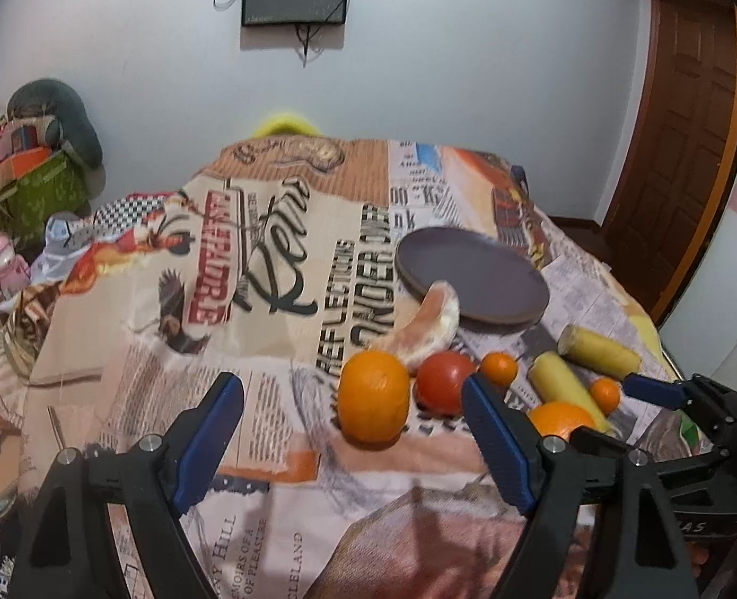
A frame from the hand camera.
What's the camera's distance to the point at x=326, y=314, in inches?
Around 12.3 in.
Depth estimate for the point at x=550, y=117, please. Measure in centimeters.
Around 137.6 cm.
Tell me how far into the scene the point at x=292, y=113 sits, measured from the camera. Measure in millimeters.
Around 1180 mm.
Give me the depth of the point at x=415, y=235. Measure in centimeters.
Around 42.4 cm.
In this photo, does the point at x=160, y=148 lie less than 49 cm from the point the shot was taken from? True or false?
False.
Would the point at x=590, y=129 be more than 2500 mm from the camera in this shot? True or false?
False.
